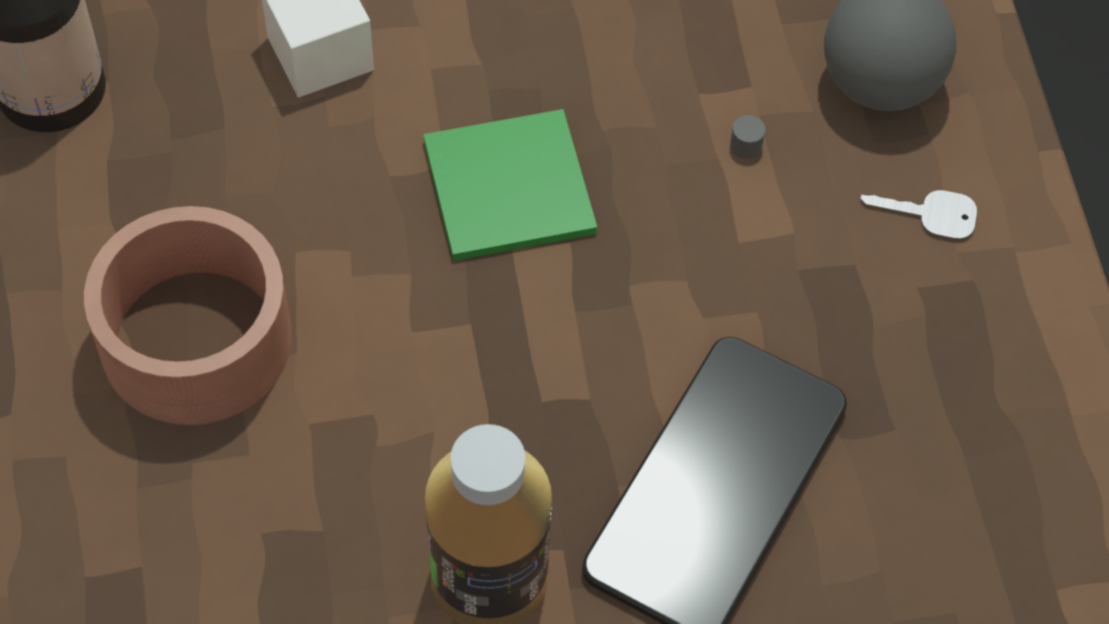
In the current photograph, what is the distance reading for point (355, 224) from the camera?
1.059 meters

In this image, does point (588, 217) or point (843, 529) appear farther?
point (588, 217)

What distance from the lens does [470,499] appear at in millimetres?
864

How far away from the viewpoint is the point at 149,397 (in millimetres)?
982

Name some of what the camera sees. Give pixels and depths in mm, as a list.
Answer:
- phone (715, 486): 982 mm
- cube (319, 41): 1065 mm

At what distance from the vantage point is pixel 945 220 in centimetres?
106.3

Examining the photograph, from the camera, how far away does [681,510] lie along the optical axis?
0.976m

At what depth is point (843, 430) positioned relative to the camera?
100.7 centimetres

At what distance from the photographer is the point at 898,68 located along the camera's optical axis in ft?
3.446

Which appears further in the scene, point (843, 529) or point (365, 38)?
point (365, 38)

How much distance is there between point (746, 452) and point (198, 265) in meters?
0.281

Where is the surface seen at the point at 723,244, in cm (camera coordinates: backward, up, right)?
(-105.7, 3.3, 8.4)

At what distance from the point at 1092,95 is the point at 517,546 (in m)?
1.533

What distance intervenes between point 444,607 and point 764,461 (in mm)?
164

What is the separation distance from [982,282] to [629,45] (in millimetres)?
224

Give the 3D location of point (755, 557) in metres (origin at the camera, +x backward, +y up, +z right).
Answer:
(-0.965, -0.111, 0.091)

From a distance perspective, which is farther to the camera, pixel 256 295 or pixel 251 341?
pixel 256 295

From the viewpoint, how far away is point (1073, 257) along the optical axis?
1.058m
